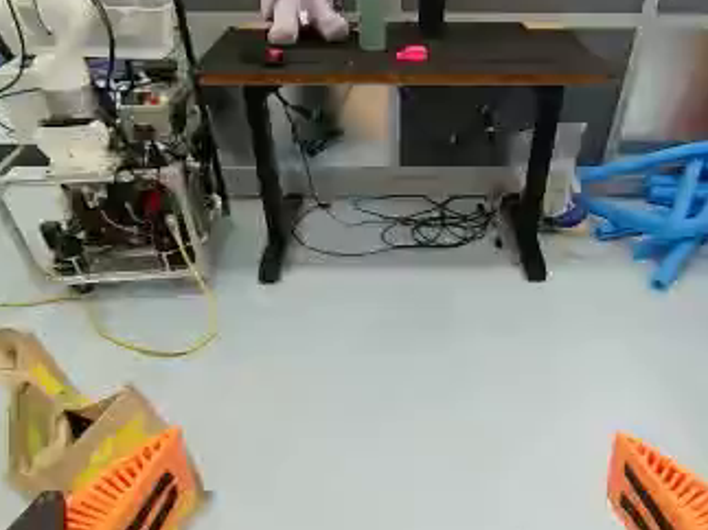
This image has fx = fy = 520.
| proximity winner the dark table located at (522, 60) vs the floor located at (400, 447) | the floor |
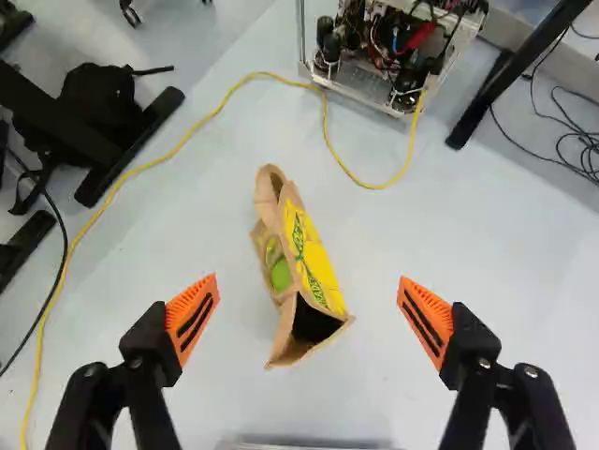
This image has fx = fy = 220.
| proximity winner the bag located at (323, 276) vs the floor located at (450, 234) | the bag |
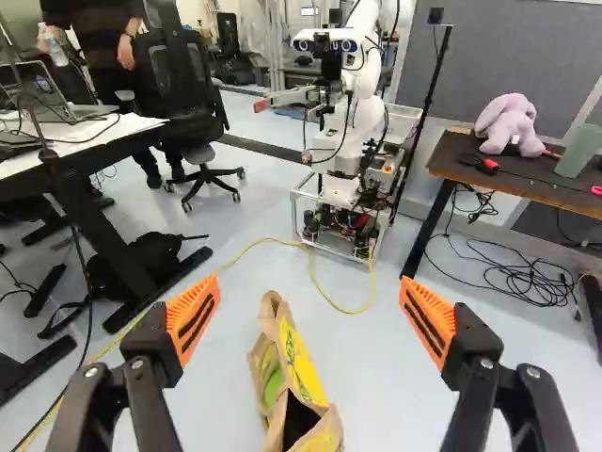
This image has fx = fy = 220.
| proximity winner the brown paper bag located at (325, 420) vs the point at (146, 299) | the brown paper bag located at (325, 420) |
